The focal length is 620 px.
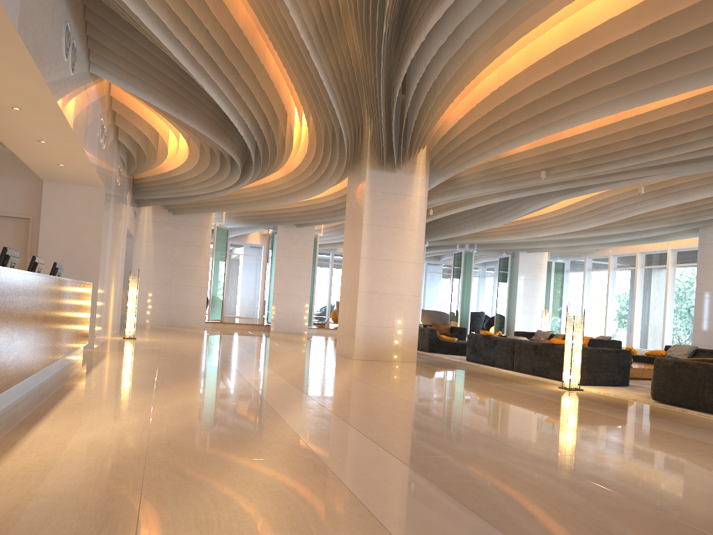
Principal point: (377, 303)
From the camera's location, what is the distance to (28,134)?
6785mm

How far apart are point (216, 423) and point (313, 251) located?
56.3ft

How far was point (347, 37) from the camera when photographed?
22.5ft

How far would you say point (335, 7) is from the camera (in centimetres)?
626

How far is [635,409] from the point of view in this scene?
7.09 meters

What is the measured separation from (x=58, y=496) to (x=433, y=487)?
1820 millimetres

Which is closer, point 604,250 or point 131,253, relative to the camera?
point 131,253

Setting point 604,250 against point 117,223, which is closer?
point 117,223

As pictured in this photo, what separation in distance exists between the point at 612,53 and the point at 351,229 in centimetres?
628

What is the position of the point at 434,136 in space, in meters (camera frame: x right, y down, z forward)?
(1.01, -2.97, 11.04)

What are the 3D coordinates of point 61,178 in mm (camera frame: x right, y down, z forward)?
(-4806, -1891, 9384)

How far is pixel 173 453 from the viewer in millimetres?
3675

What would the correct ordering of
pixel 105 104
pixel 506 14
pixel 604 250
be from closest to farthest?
1. pixel 506 14
2. pixel 105 104
3. pixel 604 250

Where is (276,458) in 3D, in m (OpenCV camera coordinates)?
(-0.61, 0.93, 3.73)

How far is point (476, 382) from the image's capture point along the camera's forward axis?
8.79 m

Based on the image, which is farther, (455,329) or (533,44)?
(455,329)

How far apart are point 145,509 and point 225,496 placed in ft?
1.26

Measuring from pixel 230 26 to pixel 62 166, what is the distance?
11.0 feet

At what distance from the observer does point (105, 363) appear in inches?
318

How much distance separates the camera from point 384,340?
37.7ft

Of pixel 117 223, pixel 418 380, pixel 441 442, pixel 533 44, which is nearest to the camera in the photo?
pixel 441 442

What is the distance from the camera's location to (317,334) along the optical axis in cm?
2089

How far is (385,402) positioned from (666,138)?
6037mm
